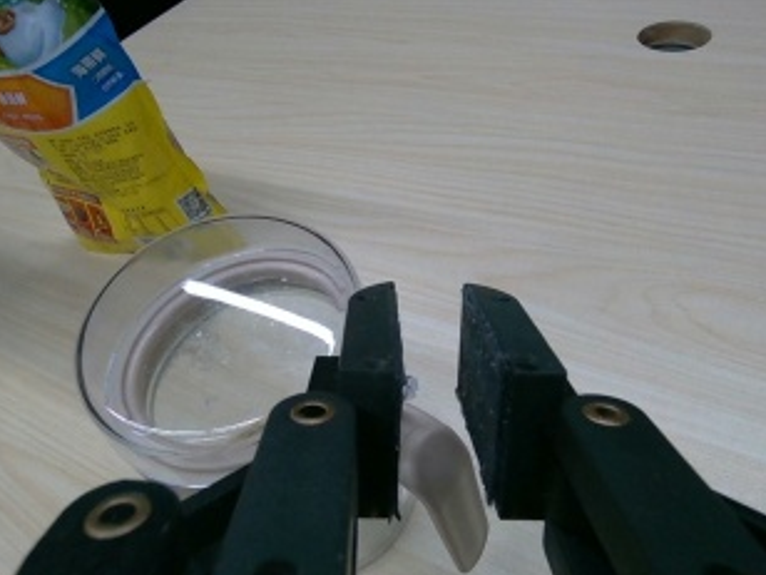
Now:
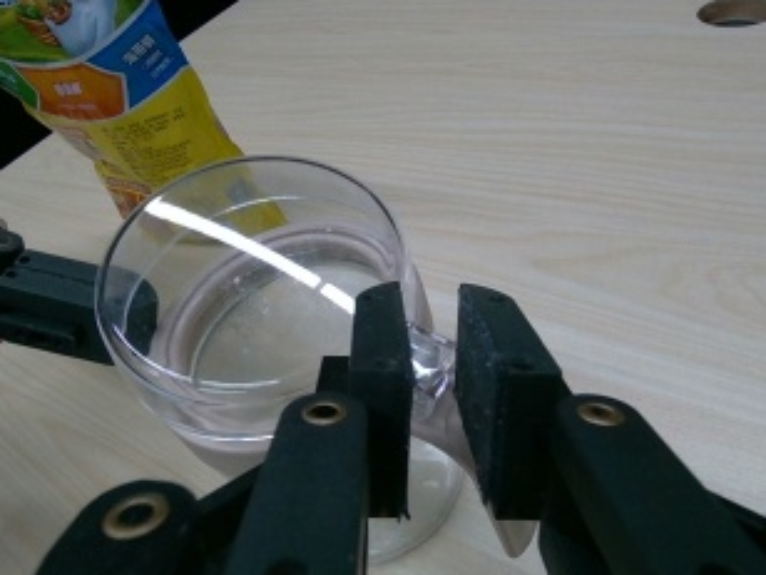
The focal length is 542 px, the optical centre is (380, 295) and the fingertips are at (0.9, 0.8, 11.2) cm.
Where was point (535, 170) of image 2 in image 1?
[487, 186]
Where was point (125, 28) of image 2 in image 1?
[74, 41]
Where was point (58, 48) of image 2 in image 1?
[1, 57]
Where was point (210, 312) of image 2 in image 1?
[166, 345]
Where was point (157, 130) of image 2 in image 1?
[108, 143]
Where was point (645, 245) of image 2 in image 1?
[587, 263]
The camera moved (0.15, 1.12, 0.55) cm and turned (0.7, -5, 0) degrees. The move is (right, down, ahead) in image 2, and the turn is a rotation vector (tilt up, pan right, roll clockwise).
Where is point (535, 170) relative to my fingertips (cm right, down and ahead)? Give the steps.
Same point in image 1: (487, 186)
Lens distortion: small
Corrected for the turn = (487, 186) rotated by (-0.7, 5, 0) degrees = (537, 191)
Disparity in y = 191 - 170 = 21 px
Pixels from centre = 191 - 295 = -104 px
Depth = (focal length · move down - pixels from centre · move ahead) / disparity = (542 · 1.12 - (-104) · 0.55) / 21 = (607.04 - (-57.2)) / 21 = 664.24 / 21 = 31.6 cm
Right of the camera = (x - centre x) · depth / focal length = (535 - 380) · 31.6 / 542 = 9.0 cm
Down from the camera = (y - centre y) · depth / focal length = (170 - 295) · 31.6 / 542 = -7.3 cm
From the fingertips = (right, down, depth) - fingertips = (9.0, -7.3, 31.6) - (0.9, 0.8, 11.2) = (8.1, -8.1, 20.4) cm
Is that point where the fingertips would close? no
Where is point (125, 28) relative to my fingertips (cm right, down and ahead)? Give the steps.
Same point in image 1: (74, 41)
Lens distortion: small
Corrected for the turn = (74, 41) rotated by (-0.7, 5, 0) degrees = (135, 60)
Disparity in y = 60 - 28 = 32 px
Pixels from centre = 60 - 295 = -235 px
Depth = (focal length · move down - pixels from centre · move ahead) / disparity = (542 · 1.12 - (-235) · 0.55) / 32 = (607.04 - (-129.25)) / 32 = 736.29 / 32 = 23.0 cm
Right of the camera ≈ -11.0 cm
Down from the camera ≈ -11.4 cm
From the fingertips = (right, down, depth) - fingertips = (-11.0, -11.4, 23.0) - (0.9, 0.8, 11.2) = (-11.9, -12.2, 11.8) cm
Is that point where the fingertips would close? no
